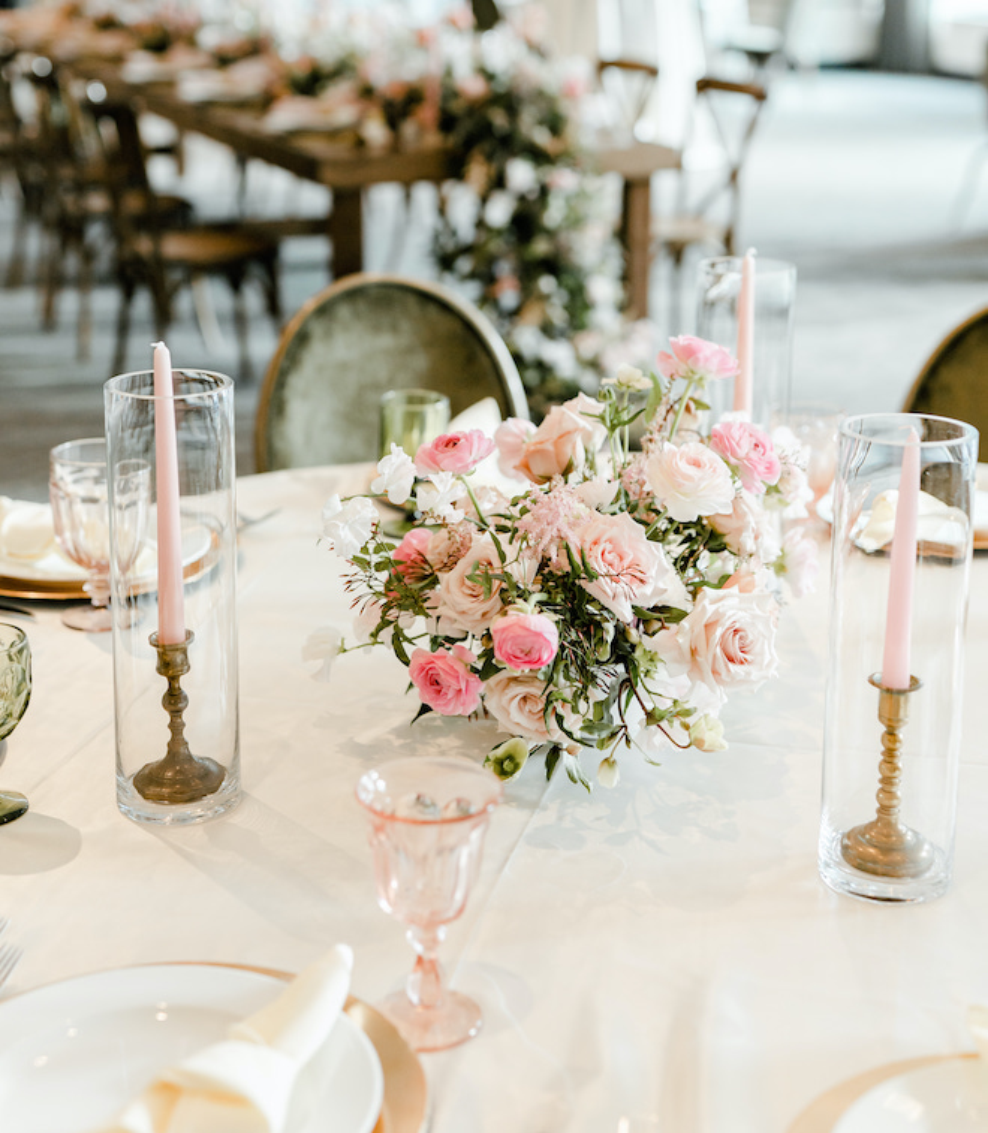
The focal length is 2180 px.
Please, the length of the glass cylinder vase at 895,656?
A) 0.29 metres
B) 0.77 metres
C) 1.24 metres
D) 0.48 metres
A
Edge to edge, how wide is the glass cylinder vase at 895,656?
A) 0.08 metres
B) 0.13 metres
A
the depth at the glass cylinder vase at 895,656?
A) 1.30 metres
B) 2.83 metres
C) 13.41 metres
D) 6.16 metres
A
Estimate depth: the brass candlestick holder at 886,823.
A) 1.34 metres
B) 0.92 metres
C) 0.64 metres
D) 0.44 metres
A
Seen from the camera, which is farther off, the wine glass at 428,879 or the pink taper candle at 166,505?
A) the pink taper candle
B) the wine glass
A
